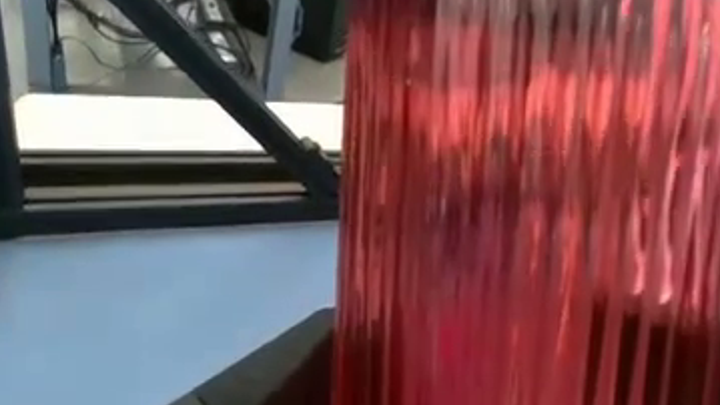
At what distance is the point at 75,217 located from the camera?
0.460m

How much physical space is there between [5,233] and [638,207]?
445mm

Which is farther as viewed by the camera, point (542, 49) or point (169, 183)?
point (169, 183)

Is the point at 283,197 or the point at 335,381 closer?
the point at 335,381

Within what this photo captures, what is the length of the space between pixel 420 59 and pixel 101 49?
2286 millimetres

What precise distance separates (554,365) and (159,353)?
1.146ft

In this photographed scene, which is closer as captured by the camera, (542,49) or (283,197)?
(542,49)

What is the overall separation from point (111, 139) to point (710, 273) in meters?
0.527

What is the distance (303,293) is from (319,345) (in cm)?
36.2

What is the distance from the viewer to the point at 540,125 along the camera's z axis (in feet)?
0.242

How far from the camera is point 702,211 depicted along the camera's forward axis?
2.99 inches

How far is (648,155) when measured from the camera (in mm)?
74

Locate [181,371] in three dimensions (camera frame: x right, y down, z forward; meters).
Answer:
(-0.099, 0.096, 0.382)

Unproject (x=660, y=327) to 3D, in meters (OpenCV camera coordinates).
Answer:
(0.037, 0.016, 0.076)

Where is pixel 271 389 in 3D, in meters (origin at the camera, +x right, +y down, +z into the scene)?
(-0.010, 0.022, 0.078)

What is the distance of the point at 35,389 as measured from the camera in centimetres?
35.8

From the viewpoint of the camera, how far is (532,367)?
76 millimetres

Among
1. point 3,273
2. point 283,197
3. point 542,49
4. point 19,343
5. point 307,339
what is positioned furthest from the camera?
point 283,197

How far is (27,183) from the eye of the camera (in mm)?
492

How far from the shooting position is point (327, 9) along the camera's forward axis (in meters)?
2.286

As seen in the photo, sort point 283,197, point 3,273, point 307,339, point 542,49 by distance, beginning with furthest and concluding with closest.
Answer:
point 283,197, point 3,273, point 307,339, point 542,49

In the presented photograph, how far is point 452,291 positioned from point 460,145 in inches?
0.70

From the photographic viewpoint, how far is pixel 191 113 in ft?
2.013
